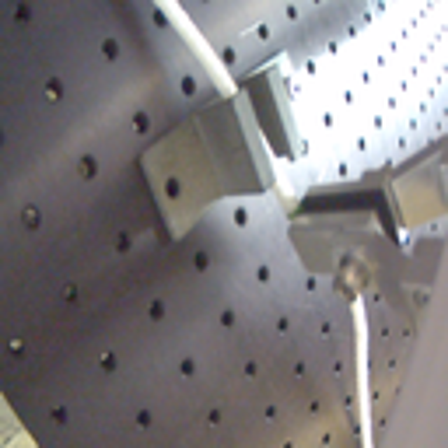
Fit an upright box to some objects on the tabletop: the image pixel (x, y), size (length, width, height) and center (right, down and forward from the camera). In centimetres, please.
metal bracket: [218, 152]; [3.5, 2.9, 2.9]; [-0.7, -1.5, 13.8] cm

